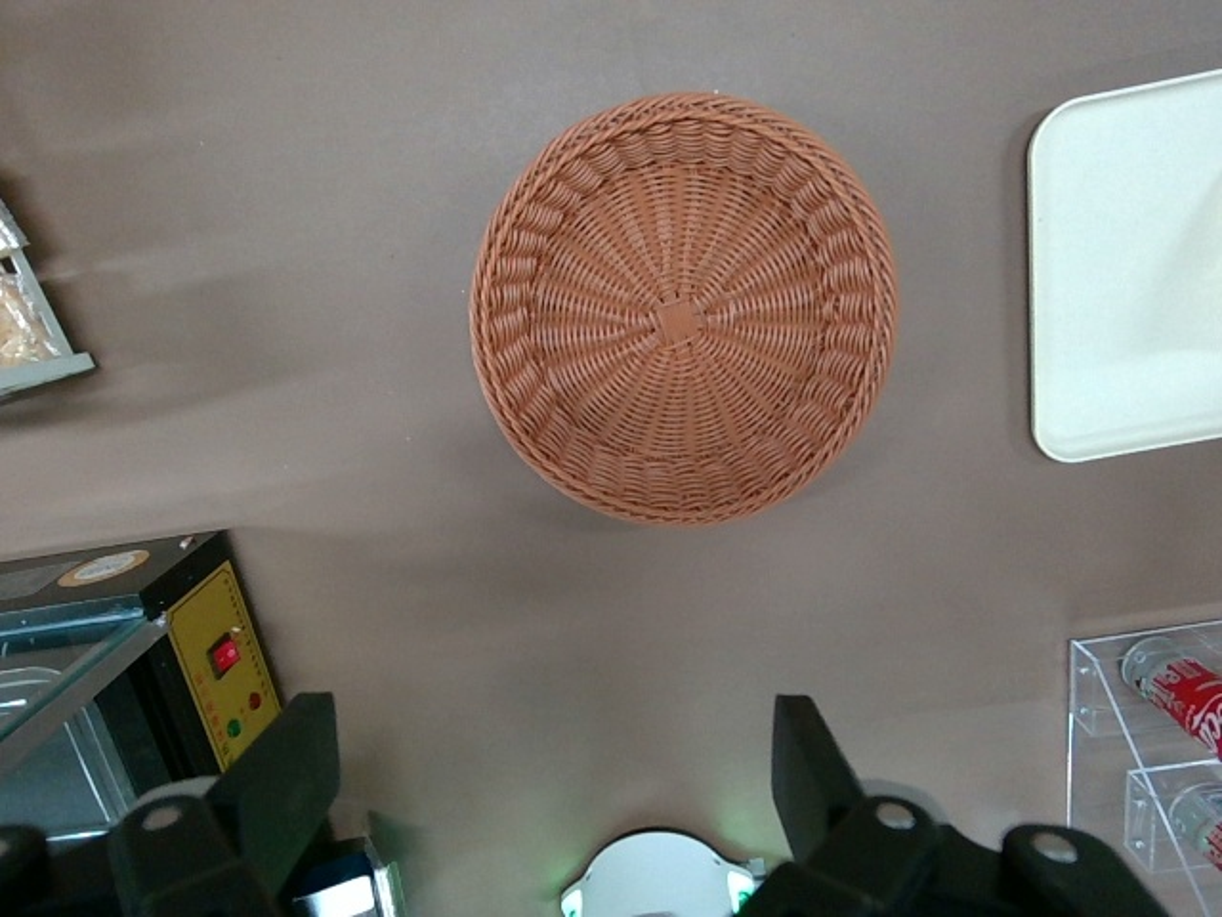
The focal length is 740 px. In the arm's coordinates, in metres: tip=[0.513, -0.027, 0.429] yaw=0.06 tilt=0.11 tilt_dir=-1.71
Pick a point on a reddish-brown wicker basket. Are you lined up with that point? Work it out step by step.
Reddish-brown wicker basket: pixel (684, 285)
Going straight down, the gripper lands at: (608, 388)
Gap right in the picture ≈ 0.057 m
Gap up in the picture ≈ 0.075 m
Picture right, in the arm's axes = (cos(yaw), sin(yaw)) = (cos(0.06), sin(0.06)) = (0.998, 0.060)
Picture up, in the arm's axes = (-sin(yaw), cos(yaw)) = (-0.060, 0.998)
Move = gap right * picture right + gap up * picture up = 0.057 * (0.998, 0.060) + 0.075 * (-0.060, 0.998) = (0.052, 0.078) m
Goal = tip + move = (0.513, -0.027) + (0.052, 0.078) = (0.565, 0.051) m
Distance to move = sqrt(0.052^2 + 0.078^2) = 0.094 m
Lined up (within 0.02 m)? 0.094 >= 0.02, so no
